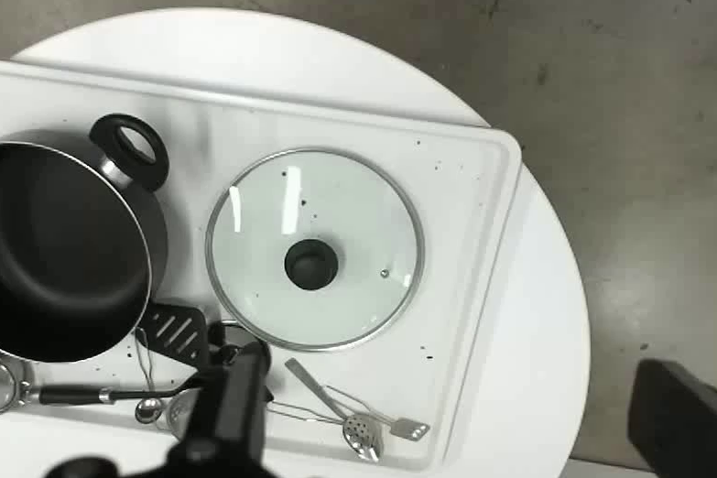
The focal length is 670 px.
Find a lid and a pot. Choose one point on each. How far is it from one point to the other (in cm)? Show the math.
Lid: at (318, 195), depth ≈ 74.2 cm
Pot: at (43, 251), depth ≈ 80.9 cm
Difference in the image plane ≈ 33.5 cm
Depth difference = 80.9 − 74.2 = 6.7 cm
Distance = √(difference in the image plane² + depth difference²) = √(33.5² + 6.7²) = 34.2 cm
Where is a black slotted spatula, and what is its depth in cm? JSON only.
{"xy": [173, 335], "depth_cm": 81.4}
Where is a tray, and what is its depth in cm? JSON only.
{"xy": [464, 222], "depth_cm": 73.4}
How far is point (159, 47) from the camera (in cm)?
68.9
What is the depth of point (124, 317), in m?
0.80
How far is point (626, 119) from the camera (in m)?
1.37
